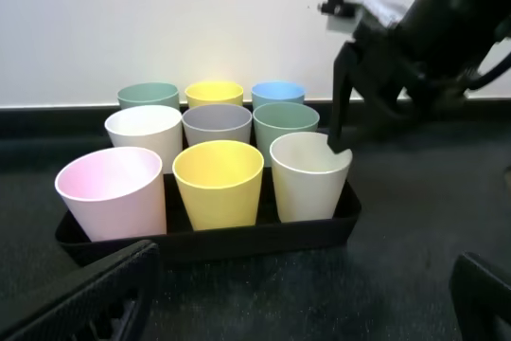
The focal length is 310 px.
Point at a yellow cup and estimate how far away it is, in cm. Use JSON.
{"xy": [217, 167], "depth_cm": 28.9}
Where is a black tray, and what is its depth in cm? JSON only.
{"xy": [187, 245], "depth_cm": 25.1}
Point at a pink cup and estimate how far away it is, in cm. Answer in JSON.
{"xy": [110, 184], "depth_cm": 27.2}
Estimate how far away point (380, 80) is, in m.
0.212
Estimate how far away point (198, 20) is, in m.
0.412
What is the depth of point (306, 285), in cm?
25.8
